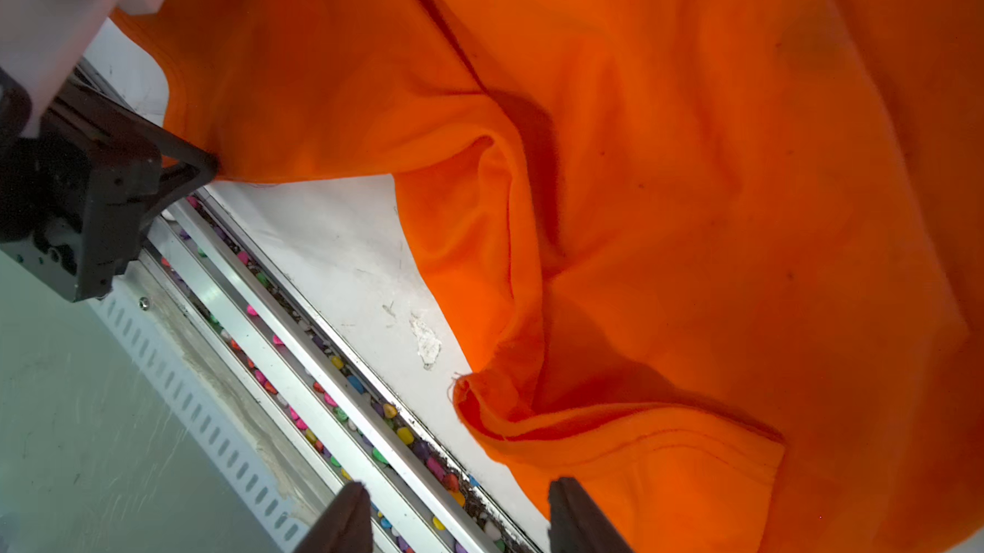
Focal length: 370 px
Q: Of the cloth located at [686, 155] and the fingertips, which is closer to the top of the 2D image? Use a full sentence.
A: The cloth located at [686, 155] is nearer the top of the 2D image than the fingertips.
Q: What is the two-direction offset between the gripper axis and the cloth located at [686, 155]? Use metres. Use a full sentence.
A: To line the gripper up with the cloth located at [686, 155] in its own frame, it should move 0.087 m to the right and 0.066 m up.
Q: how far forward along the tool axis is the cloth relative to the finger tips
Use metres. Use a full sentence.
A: Along where the gripper points, the separation between its tips and the cloth is 0.087 m.
